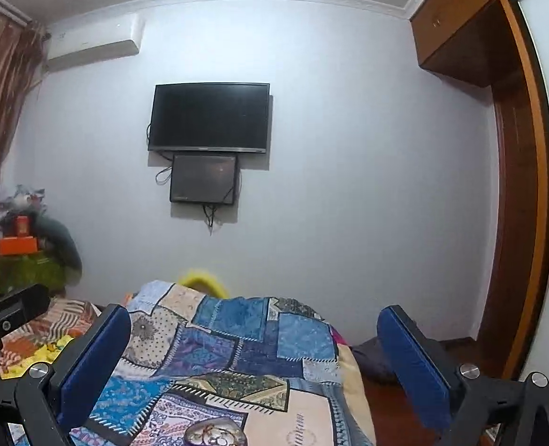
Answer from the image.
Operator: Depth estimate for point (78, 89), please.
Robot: 168 centimeters
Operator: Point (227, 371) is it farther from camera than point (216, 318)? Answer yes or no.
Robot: No
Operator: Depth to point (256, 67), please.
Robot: 171 centimeters
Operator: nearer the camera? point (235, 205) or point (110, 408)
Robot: Point (110, 408)
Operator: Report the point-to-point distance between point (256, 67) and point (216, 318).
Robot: 153 centimeters
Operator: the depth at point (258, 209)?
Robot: 175 centimeters
